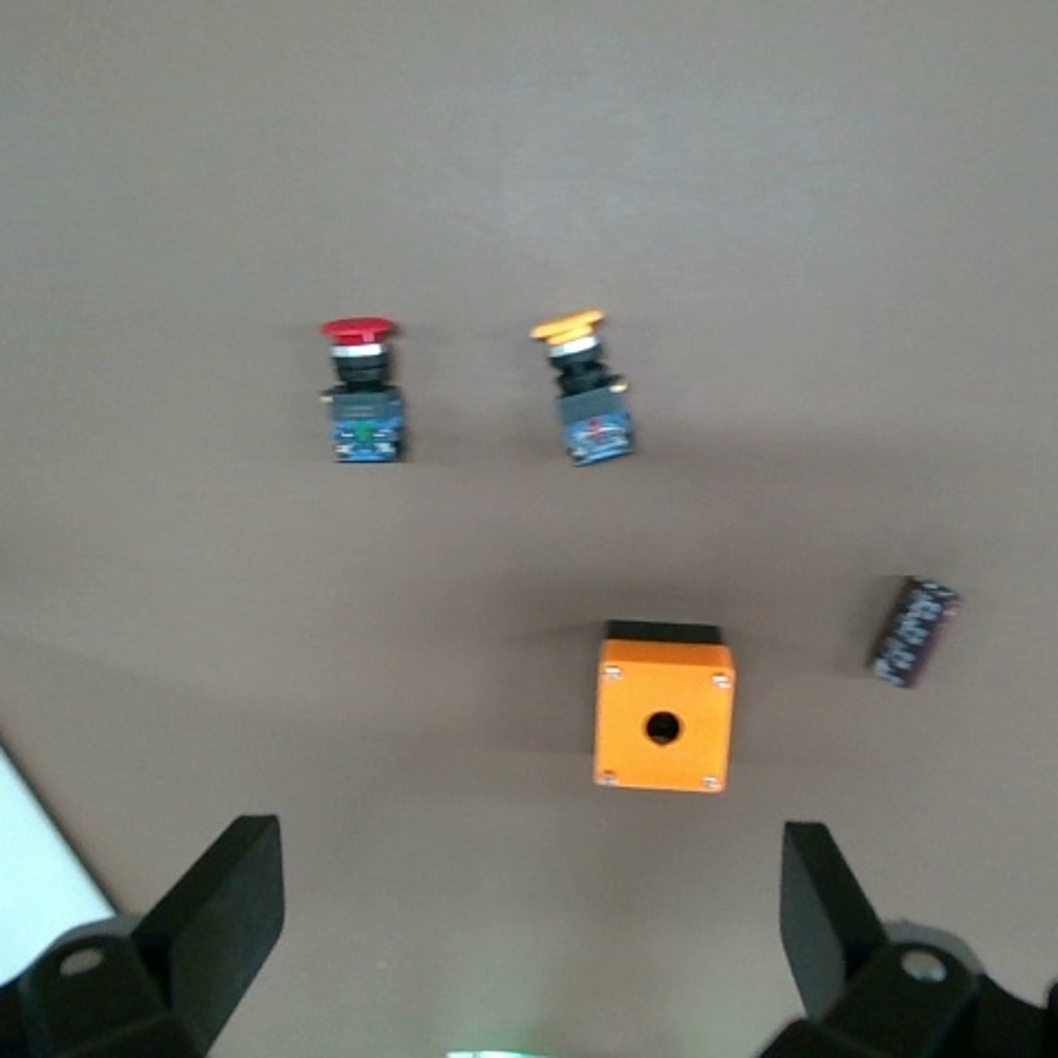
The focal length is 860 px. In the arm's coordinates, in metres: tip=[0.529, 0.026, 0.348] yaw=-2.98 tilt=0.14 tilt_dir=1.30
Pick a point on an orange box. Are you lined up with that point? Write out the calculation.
Orange box: at (666, 673)
Where the gripper would land: (606, 488)
Offset right in the image ≈ 0.035 m
Offset up in the image ≈ -0.092 m
Image right, in the arm's axes = (cos(yaw), sin(yaw)) = (cos(-2.98), sin(-2.98)) = (-0.987, -0.161)
Image up, in the arm's axes = (-sin(yaw), cos(yaw)) = (0.161, -0.987)
Move = offset right × image right + offset up × image up = 0.035 × (-0.987, -0.161) + (-0.092) × (0.161, -0.987) = (-0.049, 0.085) m
New position = tip + move = (0.529, 0.026) + (-0.049, 0.085) = (0.480, 0.111) m
Distance to move = √((-0.049)² + 0.085²) = 0.098 m
Lined up (within 0.02 m)? 0.098 ≥ 0.02, so no
